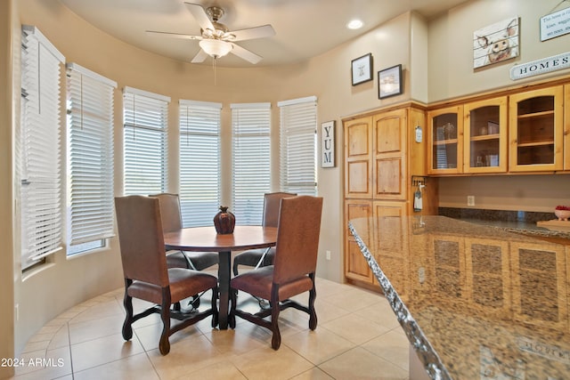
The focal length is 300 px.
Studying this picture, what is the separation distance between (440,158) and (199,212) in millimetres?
3287

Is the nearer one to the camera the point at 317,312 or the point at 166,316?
the point at 166,316

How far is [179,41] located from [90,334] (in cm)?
335

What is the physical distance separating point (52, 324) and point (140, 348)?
3.49ft

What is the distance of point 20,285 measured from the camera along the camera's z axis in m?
2.35

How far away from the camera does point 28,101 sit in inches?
96.1

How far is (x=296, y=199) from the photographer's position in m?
2.37

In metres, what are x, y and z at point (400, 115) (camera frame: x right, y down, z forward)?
(1.26, -0.82, 3.32)

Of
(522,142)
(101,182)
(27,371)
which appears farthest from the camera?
(101,182)

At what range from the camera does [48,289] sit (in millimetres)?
2785

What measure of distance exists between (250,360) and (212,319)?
69 cm

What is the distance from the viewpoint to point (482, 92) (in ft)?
9.88

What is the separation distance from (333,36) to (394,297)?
150 inches

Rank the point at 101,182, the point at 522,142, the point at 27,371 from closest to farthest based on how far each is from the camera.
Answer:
the point at 27,371 < the point at 522,142 < the point at 101,182

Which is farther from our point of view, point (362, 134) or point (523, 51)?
point (362, 134)

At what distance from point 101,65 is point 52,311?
2702mm

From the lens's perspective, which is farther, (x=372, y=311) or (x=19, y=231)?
(x=372, y=311)

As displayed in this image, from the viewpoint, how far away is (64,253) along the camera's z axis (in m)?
3.04

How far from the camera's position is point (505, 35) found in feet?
9.46

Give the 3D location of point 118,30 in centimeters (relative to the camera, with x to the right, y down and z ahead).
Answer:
(-194, -187, 355)

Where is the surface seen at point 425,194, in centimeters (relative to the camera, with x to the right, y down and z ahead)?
(157, 5, 339)

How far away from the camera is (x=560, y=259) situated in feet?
2.99

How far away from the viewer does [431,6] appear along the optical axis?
3.20 m
